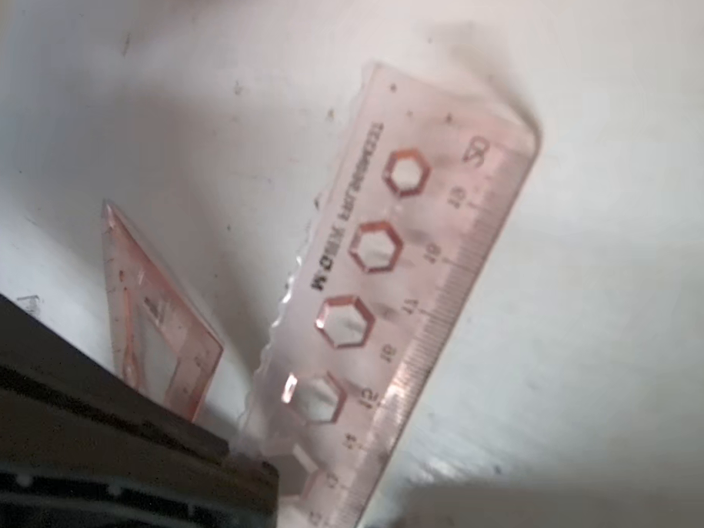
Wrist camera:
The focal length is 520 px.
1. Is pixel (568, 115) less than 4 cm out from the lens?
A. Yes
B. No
B.
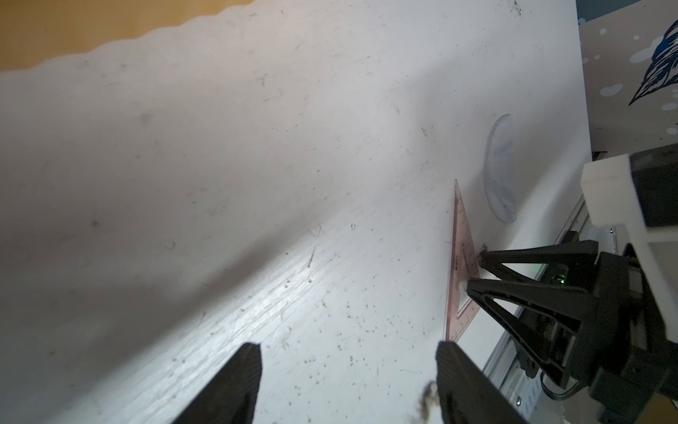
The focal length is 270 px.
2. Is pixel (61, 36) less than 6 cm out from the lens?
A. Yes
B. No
B.
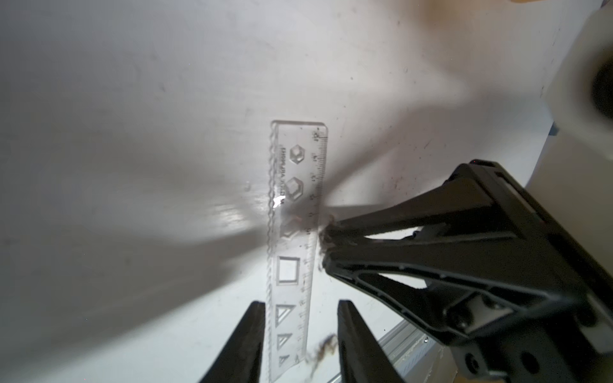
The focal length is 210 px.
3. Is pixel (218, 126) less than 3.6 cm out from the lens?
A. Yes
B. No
B.
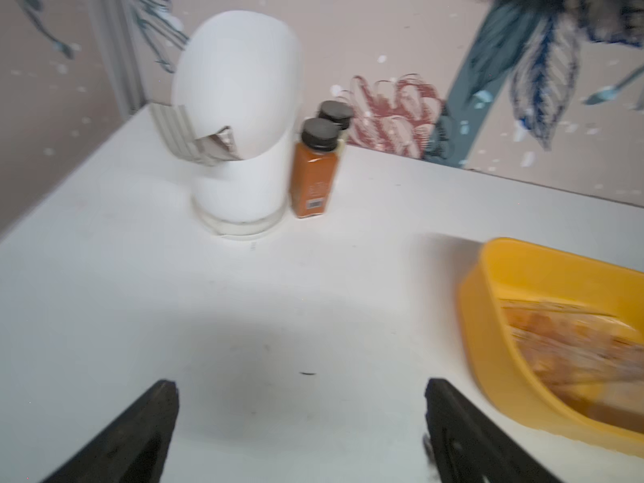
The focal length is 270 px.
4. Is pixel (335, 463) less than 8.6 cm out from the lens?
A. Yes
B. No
B.
